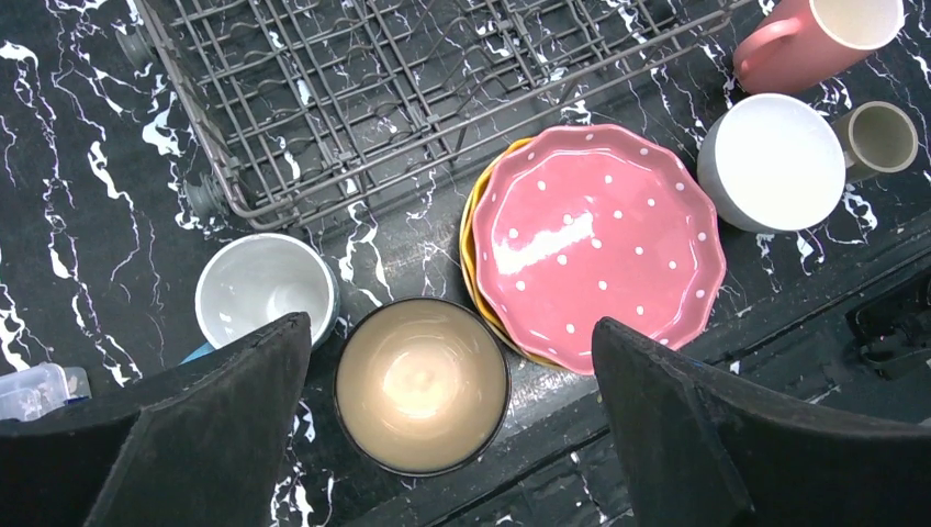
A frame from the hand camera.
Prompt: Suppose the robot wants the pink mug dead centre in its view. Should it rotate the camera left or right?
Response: right

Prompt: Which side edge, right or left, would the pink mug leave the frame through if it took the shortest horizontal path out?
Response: right

